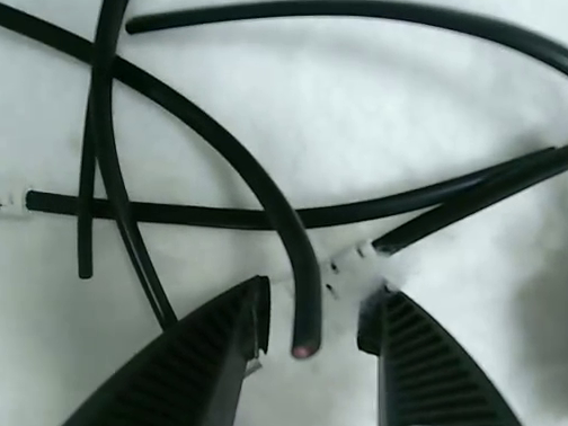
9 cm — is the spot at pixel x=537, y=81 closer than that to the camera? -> No
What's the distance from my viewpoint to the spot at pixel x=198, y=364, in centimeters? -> Approx. 9.7 cm
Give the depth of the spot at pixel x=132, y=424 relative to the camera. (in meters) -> Approx. 0.081 m
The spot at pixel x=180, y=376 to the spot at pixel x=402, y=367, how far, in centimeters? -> Approx. 4.3 cm
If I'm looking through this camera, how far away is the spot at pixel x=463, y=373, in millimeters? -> Approx. 97 mm
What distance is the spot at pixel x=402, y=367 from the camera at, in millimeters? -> Approx. 99 mm
